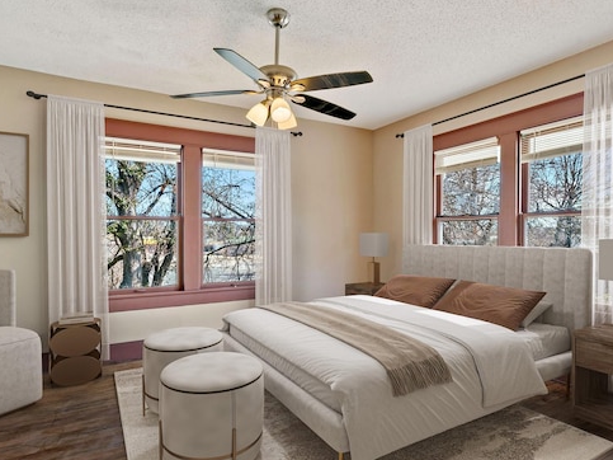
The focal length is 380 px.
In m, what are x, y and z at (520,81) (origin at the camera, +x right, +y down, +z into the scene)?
(2.12, -1.46, 3.75)

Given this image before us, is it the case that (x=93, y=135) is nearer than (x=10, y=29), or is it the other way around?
(x=10, y=29)

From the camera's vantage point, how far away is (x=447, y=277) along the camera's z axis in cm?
414

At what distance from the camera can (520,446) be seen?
2.25 meters

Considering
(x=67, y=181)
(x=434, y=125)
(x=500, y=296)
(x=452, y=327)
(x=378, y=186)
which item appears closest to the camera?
(x=452, y=327)

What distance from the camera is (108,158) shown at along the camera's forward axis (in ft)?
13.7

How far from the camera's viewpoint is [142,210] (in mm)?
4359

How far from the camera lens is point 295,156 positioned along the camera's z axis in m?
5.14

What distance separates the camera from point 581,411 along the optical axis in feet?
8.44

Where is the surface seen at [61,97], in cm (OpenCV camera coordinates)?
(-239, -129, 377)

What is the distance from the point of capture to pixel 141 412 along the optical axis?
2.71 metres

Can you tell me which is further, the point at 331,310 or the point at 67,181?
the point at 67,181

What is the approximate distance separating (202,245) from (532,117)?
12.5 feet

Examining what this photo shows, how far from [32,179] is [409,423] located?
13.0 feet

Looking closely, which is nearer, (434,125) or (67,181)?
(67,181)

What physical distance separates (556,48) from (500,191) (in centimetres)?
135

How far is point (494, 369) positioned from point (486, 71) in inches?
111

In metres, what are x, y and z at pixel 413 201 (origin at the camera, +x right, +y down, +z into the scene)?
(1.35, -0.36, 4.77)

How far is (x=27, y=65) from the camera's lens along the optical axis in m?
3.62

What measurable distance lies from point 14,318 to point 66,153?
1627mm

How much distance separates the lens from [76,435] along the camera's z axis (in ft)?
8.03

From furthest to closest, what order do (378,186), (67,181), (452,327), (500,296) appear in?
(378,186) > (67,181) > (500,296) > (452,327)

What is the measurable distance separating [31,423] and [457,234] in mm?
4425
